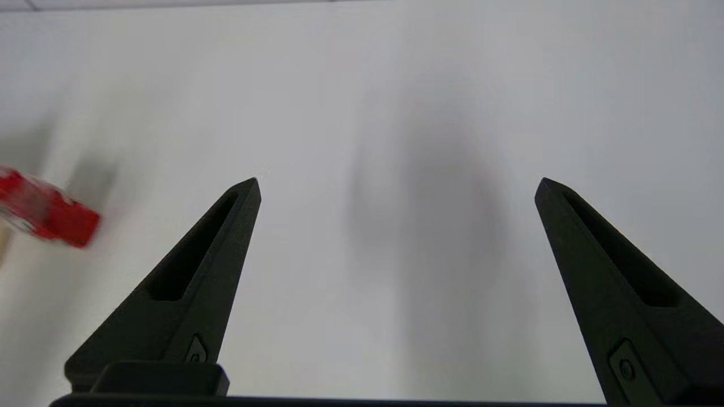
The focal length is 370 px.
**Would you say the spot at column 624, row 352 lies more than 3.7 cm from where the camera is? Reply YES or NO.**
YES.

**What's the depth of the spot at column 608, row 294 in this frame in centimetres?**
8.6 cm.

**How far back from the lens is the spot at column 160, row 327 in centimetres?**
7.4 cm.

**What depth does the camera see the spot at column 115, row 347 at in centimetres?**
6.9 cm.

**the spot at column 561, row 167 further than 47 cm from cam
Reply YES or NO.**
NO.

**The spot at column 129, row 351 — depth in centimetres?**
6.9 cm.

